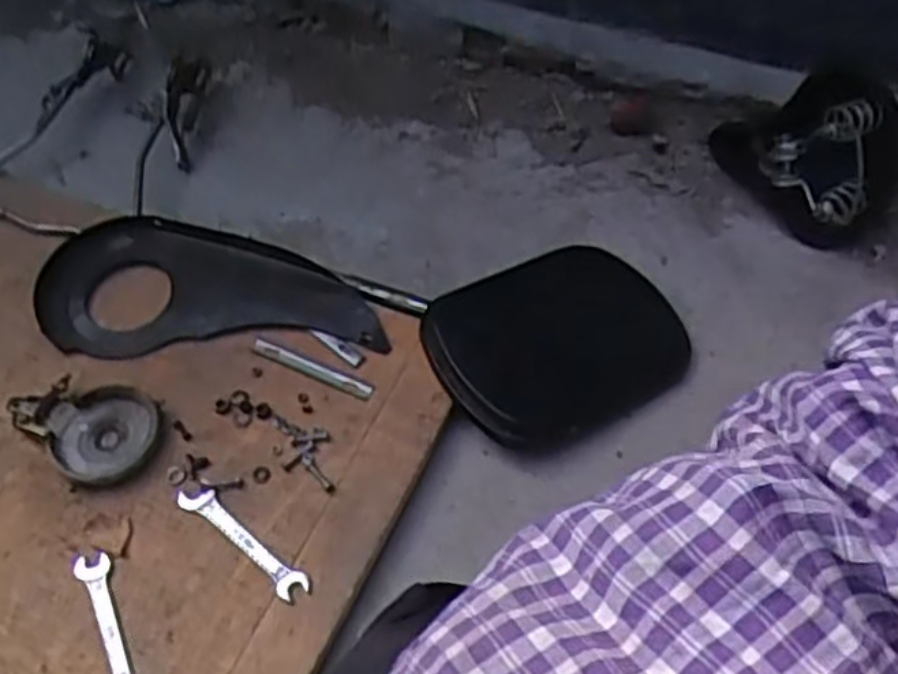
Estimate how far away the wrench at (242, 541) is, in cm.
81.4
